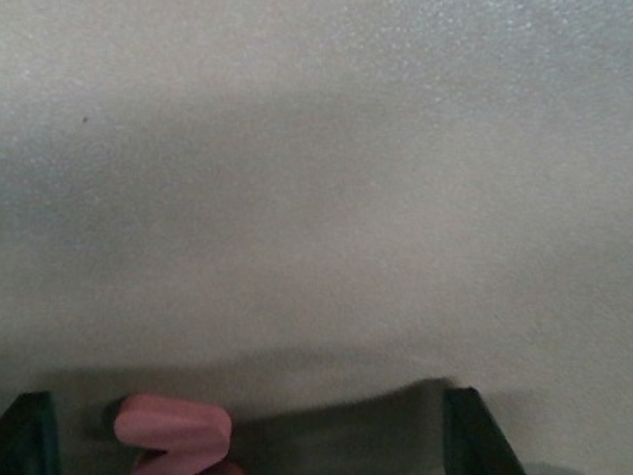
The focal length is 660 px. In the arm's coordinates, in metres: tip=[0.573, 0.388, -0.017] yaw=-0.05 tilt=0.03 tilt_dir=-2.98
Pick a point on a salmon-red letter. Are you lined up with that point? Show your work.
Salmon-red letter: at (181, 472)
Going straight down, the gripper lands at: (251, 399)
Offset right in the picture ≈ -0.014 m
Offset up in the picture ≈ -0.006 m
Picture right, in the arm's axes = (cos(yaw), sin(yaw)) = (cos(-0.05), sin(-0.05)) = (0.999, -0.050)
Picture up, in the arm's axes = (-sin(yaw), cos(yaw)) = (0.050, 0.999)
Move = offset right × picture right + offset up × picture up = -0.014 × (0.999, -0.050) + (-0.006) × (0.050, 0.999) = (-0.014, -0.005) m
Target = tip + move = (0.573, 0.388) + (-0.014, -0.005) = (0.559, 0.383) m
Distance to move = √((-0.014)² + (-0.005)²) = 0.015 m
Lined up (within 0.02 m)? 0.015 < 0.02, so yes
